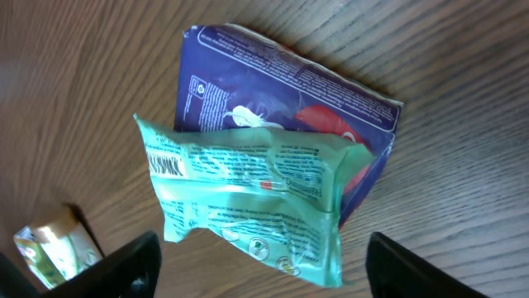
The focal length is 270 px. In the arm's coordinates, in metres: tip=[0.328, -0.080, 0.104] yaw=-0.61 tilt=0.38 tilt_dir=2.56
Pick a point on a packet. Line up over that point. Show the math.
Packet: pixel (249, 182)
Where the gripper would land: (289, 194)
Offset right in the image: about -0.020 m
Offset up in the image: about 0.002 m
Image right, in the arm's axes = (cos(yaw), sin(yaw)) = (cos(-0.61), sin(-0.61)) = (0.820, -0.573)
Image up, in the arm's axes = (-sin(yaw), cos(yaw)) = (0.573, 0.820)
Move = offset right * image right + offset up * image up = -0.020 * (0.820, -0.573) + 0.002 * (0.573, 0.820) = (-0.015, 0.013) m
New position = tip + move = (0.328, -0.080) + (-0.015, 0.013) = (0.313, -0.067) m
Length of the move = sqrt((-0.015)^2 + 0.013^2) = 0.01985 m
Lined up before moving (within 0.02 m)? 0.01985 < 0.02, so yes
